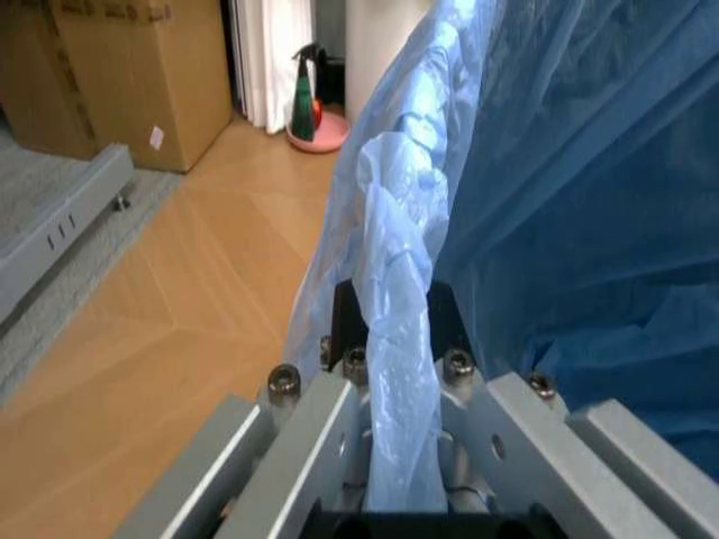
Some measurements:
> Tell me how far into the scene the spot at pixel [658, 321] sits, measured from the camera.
around 19.6 centimetres
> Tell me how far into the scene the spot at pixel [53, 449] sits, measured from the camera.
around 52.7 centimetres
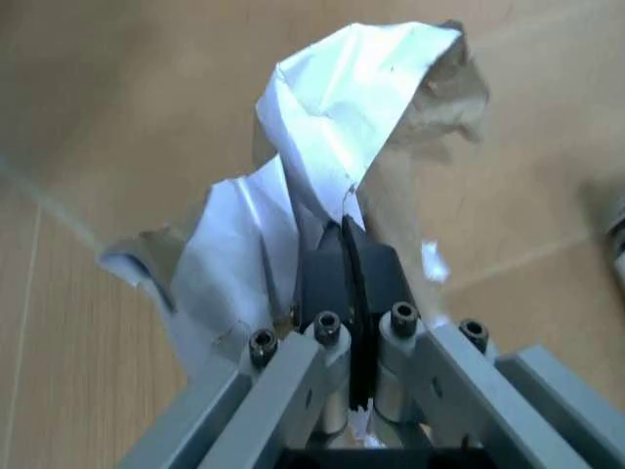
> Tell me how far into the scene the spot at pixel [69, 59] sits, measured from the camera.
around 30.3 centimetres
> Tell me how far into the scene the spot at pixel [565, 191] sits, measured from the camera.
around 20.2 centimetres
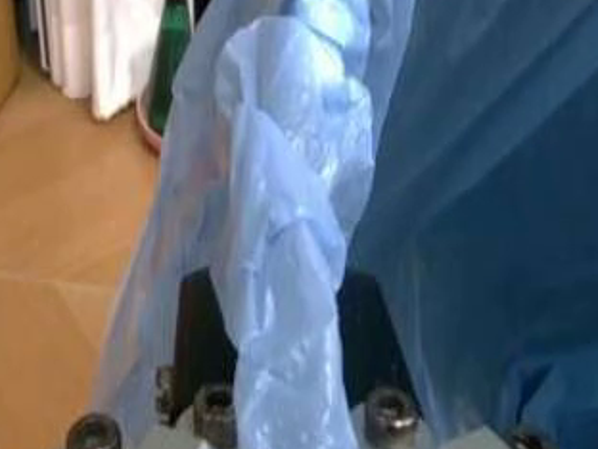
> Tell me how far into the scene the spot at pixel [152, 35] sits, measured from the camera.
around 95.1 centimetres
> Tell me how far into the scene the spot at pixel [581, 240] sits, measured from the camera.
around 23.7 centimetres
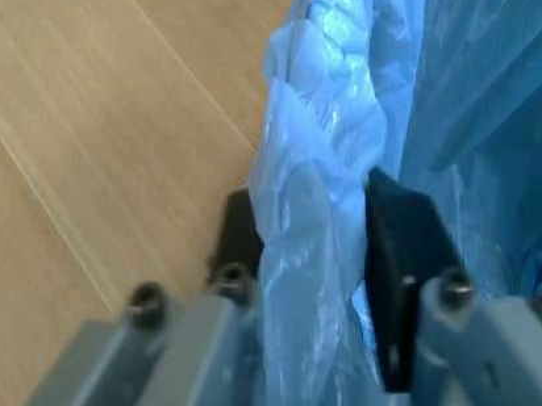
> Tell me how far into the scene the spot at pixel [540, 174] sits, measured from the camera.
around 23.3 centimetres
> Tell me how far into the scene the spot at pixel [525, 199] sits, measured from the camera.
around 24.8 centimetres
